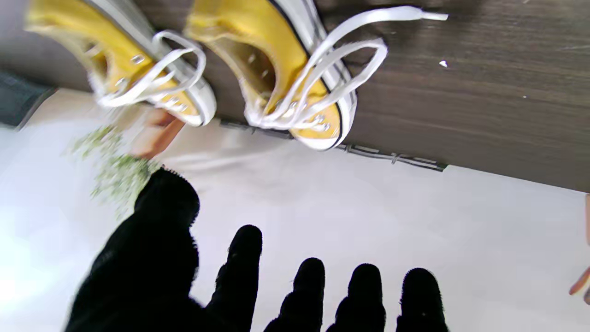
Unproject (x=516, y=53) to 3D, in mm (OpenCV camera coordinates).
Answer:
(154, -84, 165)

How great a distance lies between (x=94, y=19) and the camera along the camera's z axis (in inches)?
7.70

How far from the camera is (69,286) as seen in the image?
377 mm

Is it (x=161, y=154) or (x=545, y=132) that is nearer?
(x=545, y=132)

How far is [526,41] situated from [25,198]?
0.70 meters

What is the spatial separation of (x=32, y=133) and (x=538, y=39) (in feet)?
2.50

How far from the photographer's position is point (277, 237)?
1.180ft

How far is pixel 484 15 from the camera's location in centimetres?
14.9

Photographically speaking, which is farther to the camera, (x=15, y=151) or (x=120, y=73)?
(x=15, y=151)

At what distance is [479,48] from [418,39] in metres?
0.04

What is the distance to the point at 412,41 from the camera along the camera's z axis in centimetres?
18.2

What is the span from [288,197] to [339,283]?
135 mm

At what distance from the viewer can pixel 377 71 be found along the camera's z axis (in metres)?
0.22

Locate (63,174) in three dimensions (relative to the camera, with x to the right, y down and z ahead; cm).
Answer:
(-40.8, -0.8, 45.7)

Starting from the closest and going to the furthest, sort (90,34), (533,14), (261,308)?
(533,14) → (90,34) → (261,308)

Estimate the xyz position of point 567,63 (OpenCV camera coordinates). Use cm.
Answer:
(18.3, -7.5, 15.9)

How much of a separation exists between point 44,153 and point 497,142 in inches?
28.73

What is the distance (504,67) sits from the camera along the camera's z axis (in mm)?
178

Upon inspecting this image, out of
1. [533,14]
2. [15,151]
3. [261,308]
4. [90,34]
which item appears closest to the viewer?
[533,14]

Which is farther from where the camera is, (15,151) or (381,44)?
(15,151)

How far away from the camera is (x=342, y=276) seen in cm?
32.5

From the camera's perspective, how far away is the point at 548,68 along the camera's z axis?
0.17m
